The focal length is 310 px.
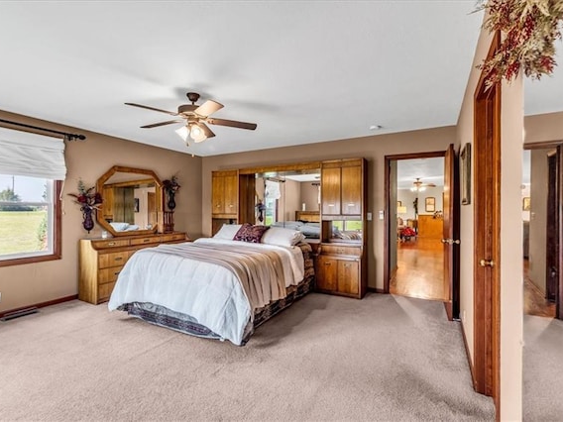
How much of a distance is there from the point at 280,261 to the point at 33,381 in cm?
254

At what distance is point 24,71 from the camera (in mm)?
2606

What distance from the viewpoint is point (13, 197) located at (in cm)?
377

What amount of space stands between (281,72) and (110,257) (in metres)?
3.47

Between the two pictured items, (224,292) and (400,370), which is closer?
(400,370)

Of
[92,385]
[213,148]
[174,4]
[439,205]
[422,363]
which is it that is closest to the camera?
[174,4]

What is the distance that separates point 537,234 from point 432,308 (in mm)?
3230

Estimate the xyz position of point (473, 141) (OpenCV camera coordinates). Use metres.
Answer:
(1.43, -0.52, 2.36)

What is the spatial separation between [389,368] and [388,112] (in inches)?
110

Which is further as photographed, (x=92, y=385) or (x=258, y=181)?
(x=258, y=181)

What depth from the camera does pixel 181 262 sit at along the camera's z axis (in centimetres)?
332

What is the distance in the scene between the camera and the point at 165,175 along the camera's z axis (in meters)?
5.78

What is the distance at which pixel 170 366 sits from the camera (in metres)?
2.54

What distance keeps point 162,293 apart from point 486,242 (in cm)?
301

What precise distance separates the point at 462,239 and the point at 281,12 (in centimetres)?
271

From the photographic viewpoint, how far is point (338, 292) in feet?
15.4

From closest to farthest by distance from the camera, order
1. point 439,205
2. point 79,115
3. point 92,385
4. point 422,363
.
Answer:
point 92,385 < point 422,363 < point 79,115 < point 439,205

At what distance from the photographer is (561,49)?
34.9 inches

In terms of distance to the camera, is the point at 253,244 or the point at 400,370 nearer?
the point at 400,370

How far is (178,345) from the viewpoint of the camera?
9.59 feet

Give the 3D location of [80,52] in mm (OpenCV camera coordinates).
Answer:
(-1523, -1207, 2290)

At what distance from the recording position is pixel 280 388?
7.40 feet

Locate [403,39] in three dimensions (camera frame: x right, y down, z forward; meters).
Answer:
(0.85, -1.19, 2.18)
